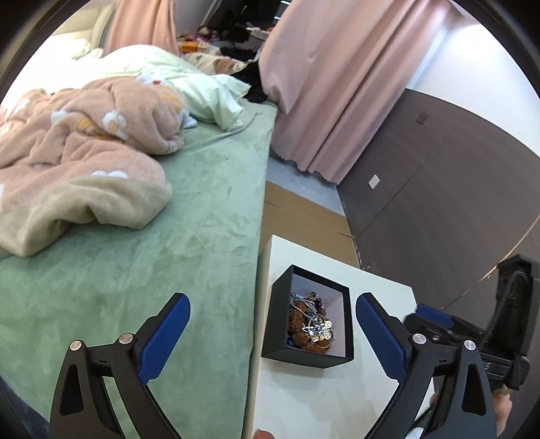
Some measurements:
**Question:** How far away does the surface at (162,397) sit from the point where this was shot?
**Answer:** 14.3 centimeters.

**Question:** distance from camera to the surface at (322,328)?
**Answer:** 26.2 centimeters.

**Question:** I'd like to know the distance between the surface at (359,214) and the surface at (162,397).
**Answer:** 147.8 centimeters.

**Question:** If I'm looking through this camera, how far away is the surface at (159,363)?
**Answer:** 6.5 centimeters.

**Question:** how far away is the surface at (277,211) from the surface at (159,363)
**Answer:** 116.0 centimeters.

